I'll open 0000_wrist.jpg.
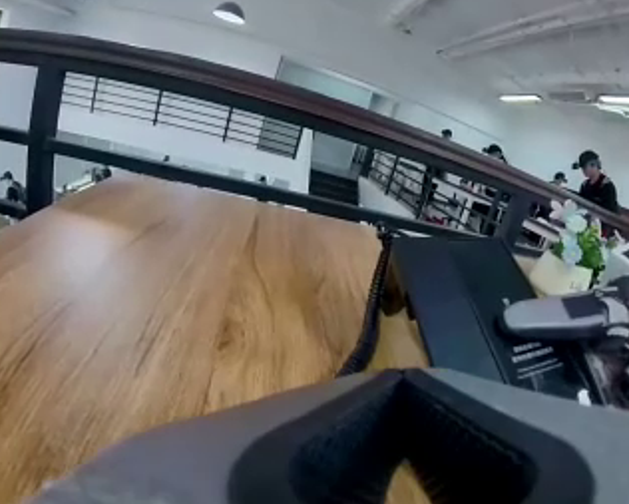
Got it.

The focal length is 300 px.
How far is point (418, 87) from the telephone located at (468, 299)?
608.3 cm.

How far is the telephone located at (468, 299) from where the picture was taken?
22.7 cm.

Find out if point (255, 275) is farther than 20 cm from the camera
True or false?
True.

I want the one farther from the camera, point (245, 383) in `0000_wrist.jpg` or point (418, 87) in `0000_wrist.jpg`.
Point (418, 87) in `0000_wrist.jpg`.

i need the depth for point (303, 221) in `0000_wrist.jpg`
55.7 cm.

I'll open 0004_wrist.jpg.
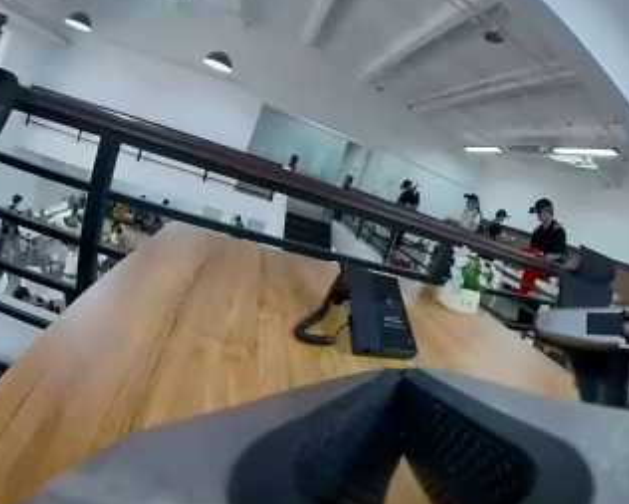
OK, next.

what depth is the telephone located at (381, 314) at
53.4 cm.

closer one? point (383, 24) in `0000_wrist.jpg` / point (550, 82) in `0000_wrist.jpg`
Point (550, 82) in `0000_wrist.jpg`.

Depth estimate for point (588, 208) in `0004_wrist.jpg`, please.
380.3 cm.

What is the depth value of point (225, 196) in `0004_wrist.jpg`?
548.9 cm.

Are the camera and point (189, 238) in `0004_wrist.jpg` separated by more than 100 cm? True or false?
False.

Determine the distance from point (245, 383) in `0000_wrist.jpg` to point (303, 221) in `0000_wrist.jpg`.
37.8 cm.

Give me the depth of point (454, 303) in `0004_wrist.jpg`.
82.6 cm.

